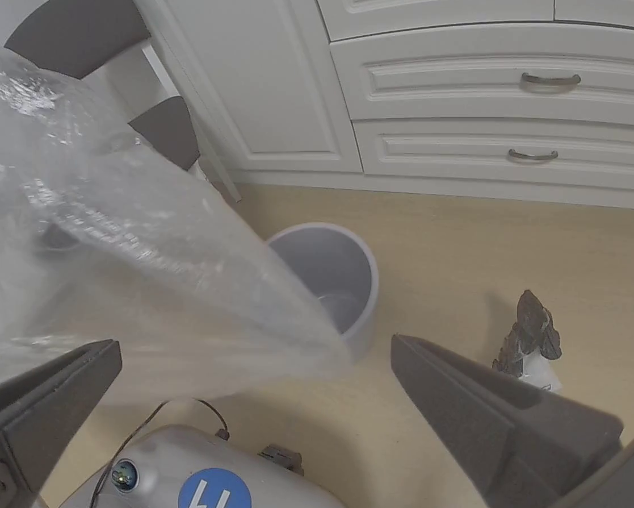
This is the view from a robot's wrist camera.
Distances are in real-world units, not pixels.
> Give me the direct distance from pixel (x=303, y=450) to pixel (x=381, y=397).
18.0 centimeters
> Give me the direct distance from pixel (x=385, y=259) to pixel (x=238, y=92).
54.7 centimeters
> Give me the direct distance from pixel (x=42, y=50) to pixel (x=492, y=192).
114.7 centimeters
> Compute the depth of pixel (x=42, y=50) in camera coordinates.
37.1 centimeters
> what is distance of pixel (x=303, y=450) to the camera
54.2 centimeters
